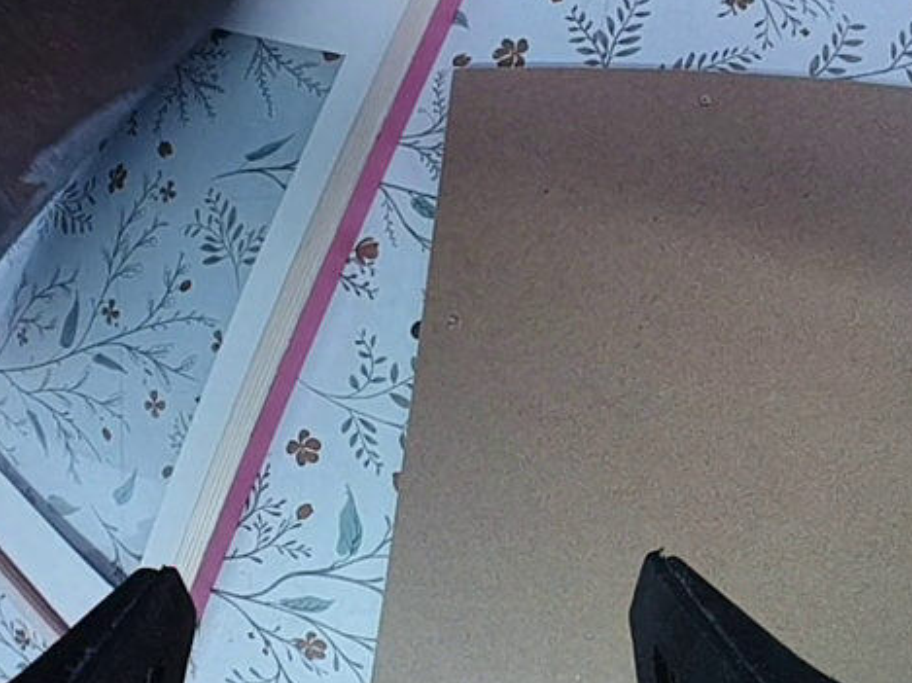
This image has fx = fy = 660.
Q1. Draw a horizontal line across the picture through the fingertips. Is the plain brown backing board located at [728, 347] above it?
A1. Yes.

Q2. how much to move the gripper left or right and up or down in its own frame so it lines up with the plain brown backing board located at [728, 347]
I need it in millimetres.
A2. The gripper should go 123 millimetres right and 38 millimetres down.

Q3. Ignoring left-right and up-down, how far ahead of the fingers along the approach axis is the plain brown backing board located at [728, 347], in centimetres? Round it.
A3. It's 13 centimetres.

